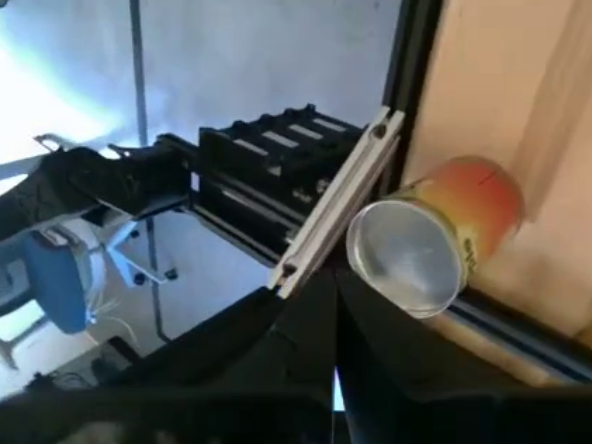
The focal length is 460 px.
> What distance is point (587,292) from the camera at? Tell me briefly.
From where the picture was taken, point (587,292) is about 27.4 cm away.
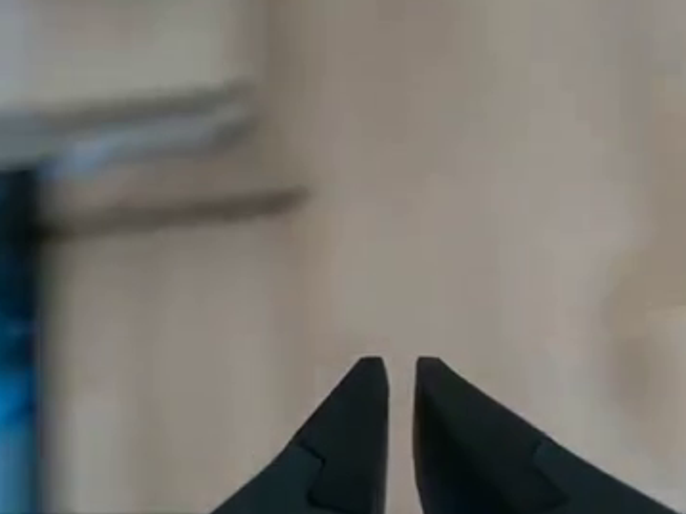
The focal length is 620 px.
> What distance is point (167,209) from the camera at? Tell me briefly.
From where the picture was taken, point (167,209) is about 52.7 cm away.
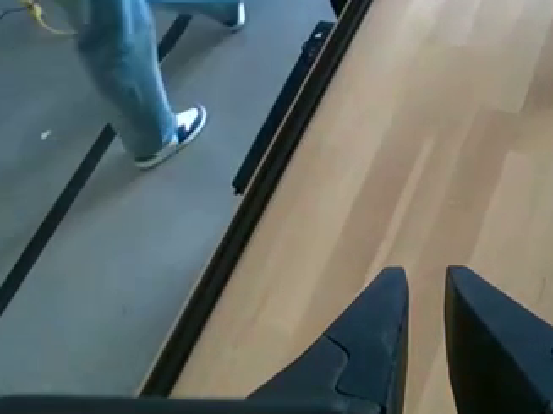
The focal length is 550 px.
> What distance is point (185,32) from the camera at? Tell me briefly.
From where the picture was taken, point (185,32) is about 221.2 cm away.
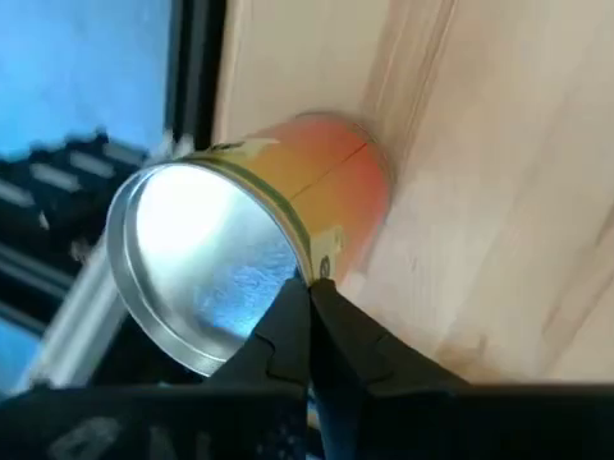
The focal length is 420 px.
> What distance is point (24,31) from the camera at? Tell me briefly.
From where the picture was taken, point (24,31) is about 89.5 cm away.
